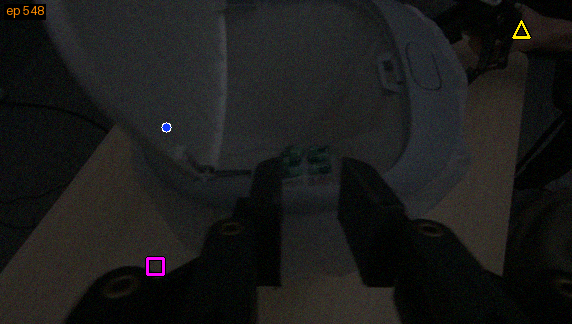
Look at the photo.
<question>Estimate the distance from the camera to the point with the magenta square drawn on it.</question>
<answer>approx. 0.380 meters</answer>
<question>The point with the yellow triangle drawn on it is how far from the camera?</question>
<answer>approx. 0.393 meters</answer>
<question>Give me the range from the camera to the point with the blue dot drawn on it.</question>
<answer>approx. 0.132 meters</answer>
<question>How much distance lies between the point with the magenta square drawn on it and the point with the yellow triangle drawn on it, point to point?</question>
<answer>approx. 0.581 meters</answer>
